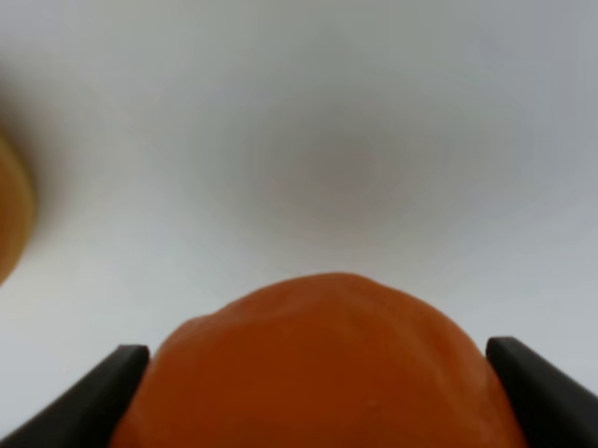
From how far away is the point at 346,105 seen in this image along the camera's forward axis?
0.530 ft

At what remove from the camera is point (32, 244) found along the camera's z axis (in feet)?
0.57

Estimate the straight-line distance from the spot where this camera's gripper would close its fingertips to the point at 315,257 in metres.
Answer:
0.06

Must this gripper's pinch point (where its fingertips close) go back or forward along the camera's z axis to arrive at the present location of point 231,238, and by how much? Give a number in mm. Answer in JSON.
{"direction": "forward", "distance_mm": 56}

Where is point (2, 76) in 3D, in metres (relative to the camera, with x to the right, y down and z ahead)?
(-0.081, -0.040, 0.155)

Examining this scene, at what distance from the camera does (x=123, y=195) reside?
17.0 centimetres

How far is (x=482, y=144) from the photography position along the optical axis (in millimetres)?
167

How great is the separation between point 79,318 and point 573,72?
166 mm

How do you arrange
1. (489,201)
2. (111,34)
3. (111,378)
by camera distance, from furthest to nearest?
1. (489,201)
2. (111,34)
3. (111,378)

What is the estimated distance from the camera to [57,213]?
0.17 m

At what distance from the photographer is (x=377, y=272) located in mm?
182

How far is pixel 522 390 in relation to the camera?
10.3 cm

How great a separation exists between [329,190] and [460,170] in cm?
3.9

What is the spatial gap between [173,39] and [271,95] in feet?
0.10

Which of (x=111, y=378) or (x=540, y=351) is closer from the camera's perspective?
(x=111, y=378)

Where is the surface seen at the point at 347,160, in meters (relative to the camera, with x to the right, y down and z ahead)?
(0.014, -0.019, 0.168)

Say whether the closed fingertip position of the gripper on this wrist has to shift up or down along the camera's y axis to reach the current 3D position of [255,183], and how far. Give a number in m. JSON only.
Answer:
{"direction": "up", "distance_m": 0.042}

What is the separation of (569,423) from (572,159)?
104mm

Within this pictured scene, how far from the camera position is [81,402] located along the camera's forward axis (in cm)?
9.3

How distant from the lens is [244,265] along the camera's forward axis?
0.18m

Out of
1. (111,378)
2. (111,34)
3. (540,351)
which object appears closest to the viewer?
(111,378)

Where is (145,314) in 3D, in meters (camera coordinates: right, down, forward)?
(-0.050, 0.029, 0.185)

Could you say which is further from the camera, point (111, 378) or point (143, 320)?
point (143, 320)

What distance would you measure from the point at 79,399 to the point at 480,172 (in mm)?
126

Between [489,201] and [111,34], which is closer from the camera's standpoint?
[111,34]

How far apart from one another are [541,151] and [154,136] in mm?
113

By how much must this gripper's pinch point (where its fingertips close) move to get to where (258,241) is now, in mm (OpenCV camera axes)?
(-16, -25, 56)
